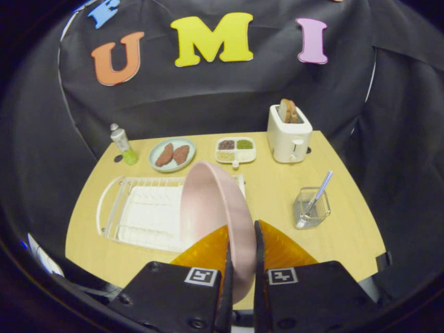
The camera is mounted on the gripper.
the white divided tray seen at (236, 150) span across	6.6 inches
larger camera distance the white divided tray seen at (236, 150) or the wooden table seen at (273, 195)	The white divided tray
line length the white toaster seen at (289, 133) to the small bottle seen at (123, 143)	24.7 inches
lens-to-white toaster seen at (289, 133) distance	21.3 inches
